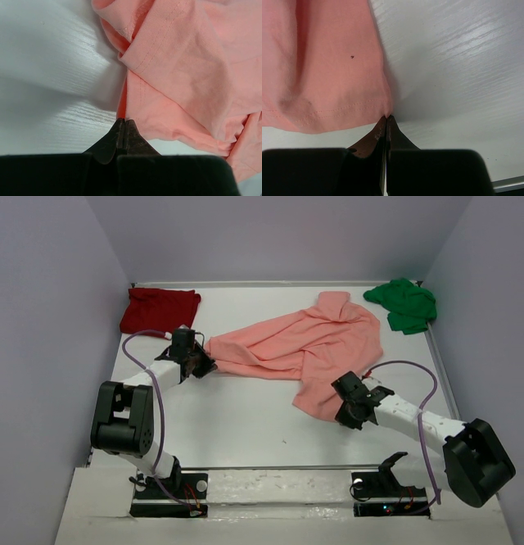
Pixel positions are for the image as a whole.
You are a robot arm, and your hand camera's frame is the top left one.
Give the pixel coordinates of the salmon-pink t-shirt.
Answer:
(193, 66)

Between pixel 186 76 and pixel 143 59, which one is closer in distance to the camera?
pixel 143 59

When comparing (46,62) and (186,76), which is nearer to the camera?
(46,62)

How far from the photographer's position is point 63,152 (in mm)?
168

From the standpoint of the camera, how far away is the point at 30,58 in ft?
0.422

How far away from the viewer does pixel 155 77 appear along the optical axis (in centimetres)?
16.8

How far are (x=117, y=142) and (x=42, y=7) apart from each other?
10.3cm

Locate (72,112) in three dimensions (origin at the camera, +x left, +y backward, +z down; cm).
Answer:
(5.1, -15.9, 1.3)

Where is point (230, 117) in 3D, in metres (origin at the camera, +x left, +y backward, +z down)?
(-0.160, -0.289, 0.031)

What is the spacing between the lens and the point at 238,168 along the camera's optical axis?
13.74 inches

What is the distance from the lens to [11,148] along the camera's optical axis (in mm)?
143

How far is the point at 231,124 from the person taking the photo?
301 millimetres

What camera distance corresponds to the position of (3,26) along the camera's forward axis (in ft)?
0.379

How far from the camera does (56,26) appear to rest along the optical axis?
5.14 inches

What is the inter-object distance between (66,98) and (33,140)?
4.5 centimetres

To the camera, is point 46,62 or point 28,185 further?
point 46,62

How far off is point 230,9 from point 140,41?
0.406 feet

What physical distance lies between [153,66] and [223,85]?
0.082 metres
